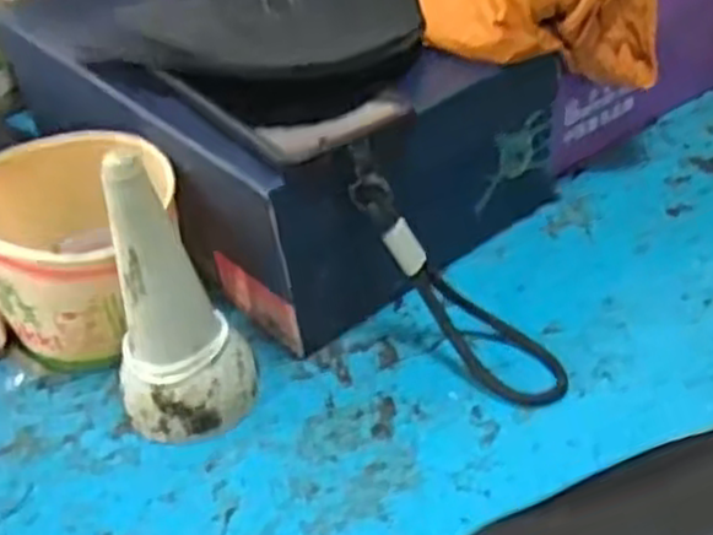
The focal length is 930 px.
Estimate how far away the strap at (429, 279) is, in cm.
47.9
